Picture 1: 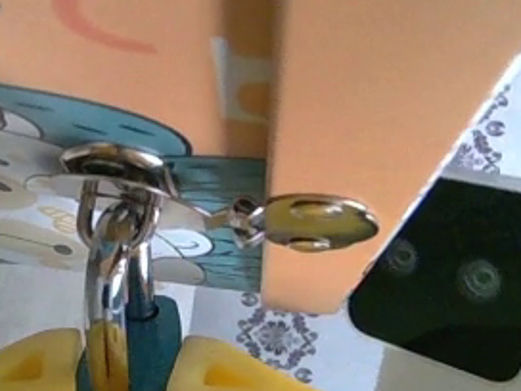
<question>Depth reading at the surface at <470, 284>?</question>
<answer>~18.1 centimeters</answer>
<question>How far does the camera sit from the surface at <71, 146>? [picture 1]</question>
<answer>~8.6 centimeters</answer>
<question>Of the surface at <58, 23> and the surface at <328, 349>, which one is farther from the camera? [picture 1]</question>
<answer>the surface at <328, 349></answer>
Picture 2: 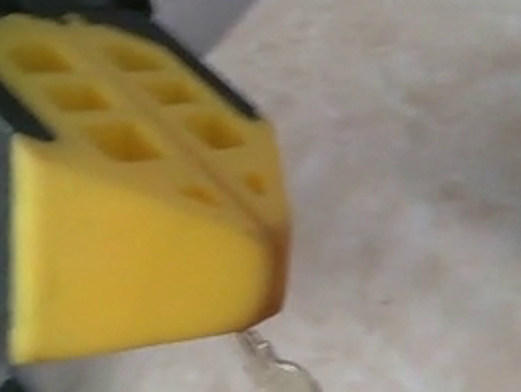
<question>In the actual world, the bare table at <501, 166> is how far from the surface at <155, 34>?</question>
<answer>~28.1 centimeters</answer>
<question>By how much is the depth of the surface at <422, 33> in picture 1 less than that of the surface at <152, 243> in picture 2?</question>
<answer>5.9 centimeters</answer>
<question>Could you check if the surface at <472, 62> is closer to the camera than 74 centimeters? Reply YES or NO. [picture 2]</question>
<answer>YES</answer>
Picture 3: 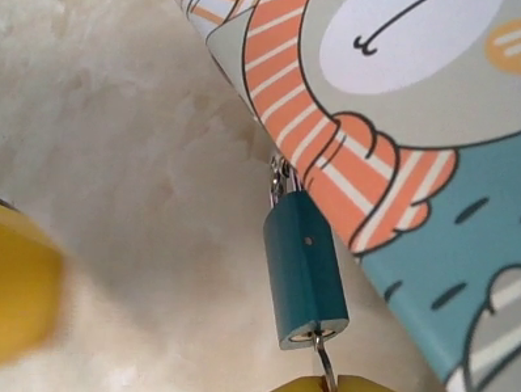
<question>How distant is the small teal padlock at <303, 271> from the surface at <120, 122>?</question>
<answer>~16.0 centimeters</answer>
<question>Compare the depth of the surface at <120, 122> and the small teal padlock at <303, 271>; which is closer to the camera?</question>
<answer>the small teal padlock at <303, 271></answer>
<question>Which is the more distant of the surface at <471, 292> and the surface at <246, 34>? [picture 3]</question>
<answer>the surface at <246, 34></answer>
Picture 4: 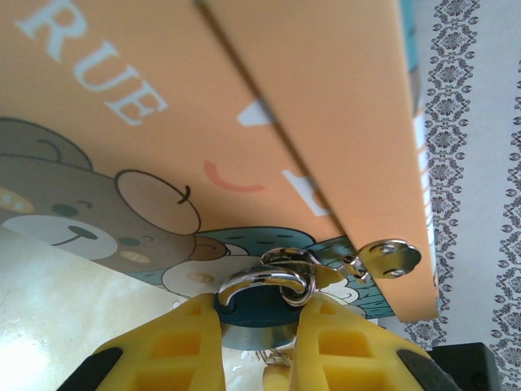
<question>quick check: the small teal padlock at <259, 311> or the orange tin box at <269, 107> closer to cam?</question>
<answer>the orange tin box</answer>
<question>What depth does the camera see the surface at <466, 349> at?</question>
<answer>~14.5 centimeters</answer>
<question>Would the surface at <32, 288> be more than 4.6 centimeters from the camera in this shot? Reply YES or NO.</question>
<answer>YES</answer>
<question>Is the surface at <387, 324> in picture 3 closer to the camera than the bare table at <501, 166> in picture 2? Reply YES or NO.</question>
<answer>YES</answer>
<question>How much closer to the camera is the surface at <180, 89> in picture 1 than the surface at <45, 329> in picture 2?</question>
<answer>4.6 centimeters</answer>
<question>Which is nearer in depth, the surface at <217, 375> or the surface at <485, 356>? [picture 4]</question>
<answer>the surface at <217, 375></answer>
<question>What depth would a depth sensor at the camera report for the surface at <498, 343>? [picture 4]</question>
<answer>~53.2 centimeters</answer>
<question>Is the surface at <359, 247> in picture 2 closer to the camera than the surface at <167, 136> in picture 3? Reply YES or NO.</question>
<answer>NO</answer>
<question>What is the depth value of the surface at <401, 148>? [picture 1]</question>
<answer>~6.9 centimeters</answer>
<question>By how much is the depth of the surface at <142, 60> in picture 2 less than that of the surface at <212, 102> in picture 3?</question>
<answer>5.1 centimeters</answer>
